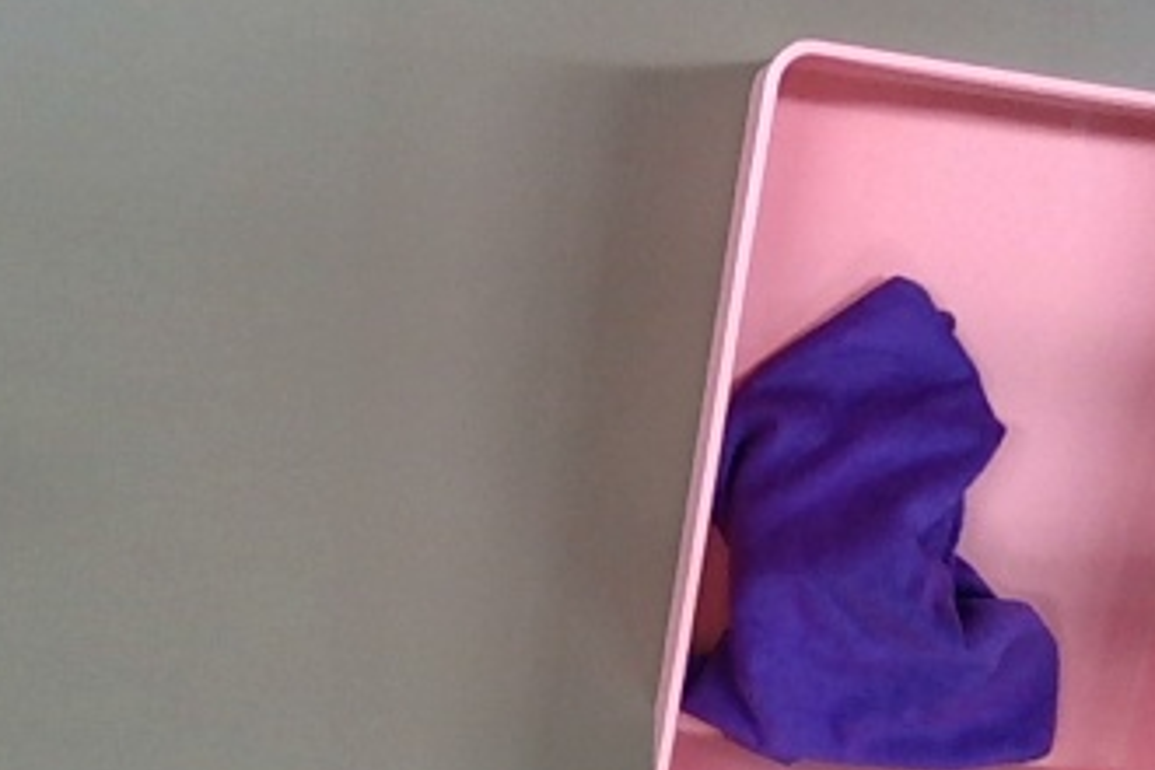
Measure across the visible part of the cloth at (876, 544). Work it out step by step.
Physical size ~ 21.2 cm
Opposite edges: (868, 768), (887, 282)
Apparent size = sqrt((887 - 868)**2 + (768 - 282)**2) = 486 px
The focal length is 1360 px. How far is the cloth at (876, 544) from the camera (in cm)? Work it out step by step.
Depth = focal length * physical size / apparent size = 1360 * 21.2 / 486 = 59.3 cm
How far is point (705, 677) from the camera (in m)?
0.593
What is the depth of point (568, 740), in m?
0.623
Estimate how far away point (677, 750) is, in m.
0.605
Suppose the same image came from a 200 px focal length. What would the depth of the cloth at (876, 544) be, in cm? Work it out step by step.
Depth = focal length * physical size / apparent size = 200 * 21.2 / 486 = 8.7 cm
